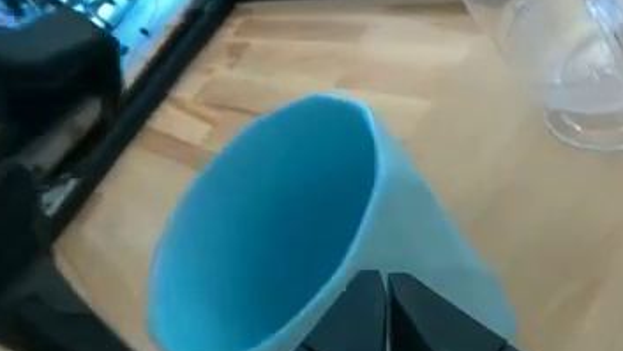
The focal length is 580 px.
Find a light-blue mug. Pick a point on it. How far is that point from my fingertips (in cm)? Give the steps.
Where the fingertips would meet: at (399, 295), depth: about 10.9 cm
Light-blue mug: at (307, 209), depth: about 20.6 cm
Ahead = object depth - fingertip depth = 20.6 - 10.9 = 9.7 cm
Right of the fingertips: about -2.3 cm
Down from the fingertips: about -1.4 cm
Distance = sqrt(ahead^2 + right^2 + down^2) = sqrt(9.7^2 + (-2.3)^2 + (-1.4)^2) = 10.1 cm
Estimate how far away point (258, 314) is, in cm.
19.4
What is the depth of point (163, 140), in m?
0.604
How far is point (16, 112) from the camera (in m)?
0.170
